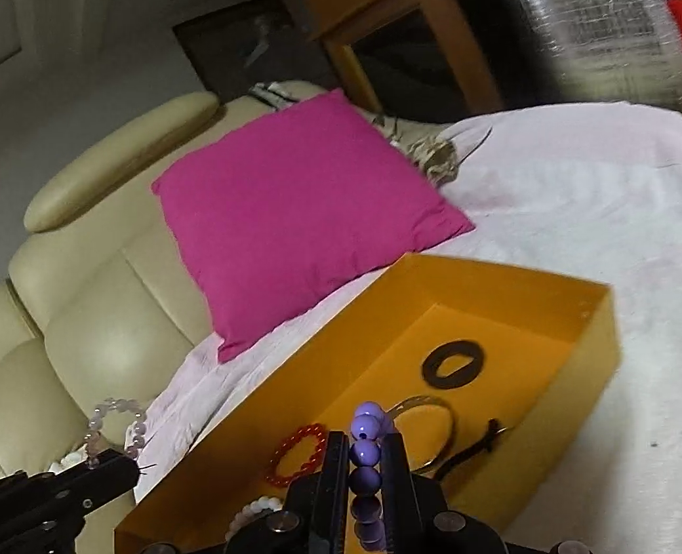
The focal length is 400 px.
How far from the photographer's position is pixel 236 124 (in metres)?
0.89

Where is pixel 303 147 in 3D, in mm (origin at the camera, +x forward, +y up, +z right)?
(589, 197, -56)

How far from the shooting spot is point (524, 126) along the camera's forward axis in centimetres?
58.6

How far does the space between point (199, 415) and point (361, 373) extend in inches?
9.23

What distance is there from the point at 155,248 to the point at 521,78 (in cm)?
91.5

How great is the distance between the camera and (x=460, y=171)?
62.8cm

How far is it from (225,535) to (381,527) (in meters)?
0.23

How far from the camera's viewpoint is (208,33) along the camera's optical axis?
3925mm

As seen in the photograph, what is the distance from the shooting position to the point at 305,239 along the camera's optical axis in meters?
0.53

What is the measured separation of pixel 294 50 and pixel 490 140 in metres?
4.21

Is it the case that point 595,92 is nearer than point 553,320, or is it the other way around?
point 553,320

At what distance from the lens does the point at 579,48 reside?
738 millimetres

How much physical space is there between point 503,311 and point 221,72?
4734 millimetres

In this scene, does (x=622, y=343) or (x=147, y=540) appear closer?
(x=622, y=343)

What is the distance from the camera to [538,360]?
0.817 ft

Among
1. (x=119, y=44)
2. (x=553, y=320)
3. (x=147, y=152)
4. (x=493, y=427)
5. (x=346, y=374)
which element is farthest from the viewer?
(x=119, y=44)

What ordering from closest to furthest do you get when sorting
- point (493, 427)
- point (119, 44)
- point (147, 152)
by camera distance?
point (493, 427), point (147, 152), point (119, 44)

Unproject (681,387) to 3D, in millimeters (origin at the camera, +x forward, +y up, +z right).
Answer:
(174, -58, 208)

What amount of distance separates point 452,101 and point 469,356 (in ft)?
2.68

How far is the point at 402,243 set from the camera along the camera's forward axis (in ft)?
1.72

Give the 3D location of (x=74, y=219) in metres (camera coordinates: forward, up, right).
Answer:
(0.706, 0.140, -0.553)

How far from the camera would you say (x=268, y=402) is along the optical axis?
1.026 ft

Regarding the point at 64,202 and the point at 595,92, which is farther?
the point at 595,92
